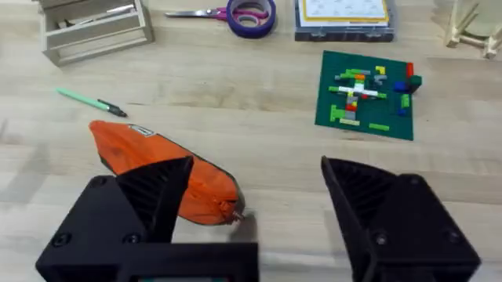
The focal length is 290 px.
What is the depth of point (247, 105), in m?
0.502
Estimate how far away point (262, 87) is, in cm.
51.8
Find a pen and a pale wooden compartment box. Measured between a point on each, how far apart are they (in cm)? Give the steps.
Pen: pixel (100, 104), depth ~ 49.6 cm
Pale wooden compartment box: pixel (112, 27), depth ~ 54.5 cm
Difference across the image ~ 15.2 cm
Depth difference = 54.5 - 49.6 = 4.9 cm
Total distance = sqrt(difference across the image**2 + depth difference**2) = sqrt(15.2**2 + 4.9**2) = 16.0 cm
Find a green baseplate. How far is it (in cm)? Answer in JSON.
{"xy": [377, 110], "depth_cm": 49.0}
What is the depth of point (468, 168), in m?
0.452
